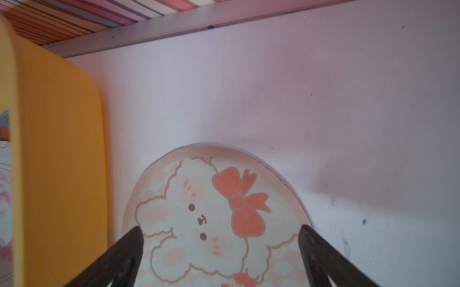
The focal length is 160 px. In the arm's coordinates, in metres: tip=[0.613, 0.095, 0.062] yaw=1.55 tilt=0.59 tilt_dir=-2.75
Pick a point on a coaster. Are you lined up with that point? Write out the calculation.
Coaster: pixel (219, 215)
Spot straight below the gripper: (236, 212)
Gap right in the image ≈ -0.015 m
Gap up in the image ≈ -0.004 m
Image right, in the arm's axes = (cos(yaw), sin(yaw)) = (cos(1.55), sin(1.55)) = (0.021, 1.000)
Image up, in the arm's axes = (-sin(yaw), cos(yaw)) = (-1.000, 0.021)
Move = gap right × image right + gap up × image up = -0.015 × (0.021, 1.000) + (-0.004) × (-1.000, 0.021) = (0.004, -0.015) m
New position = tip + move = (0.613, 0.095) + (0.004, -0.015) = (0.617, 0.080) m
Length of the move = √(0.004² + (-0.015)²) = 0.016 m
Lined up (within 0.02 m)? 0.016 < 0.02, so yes
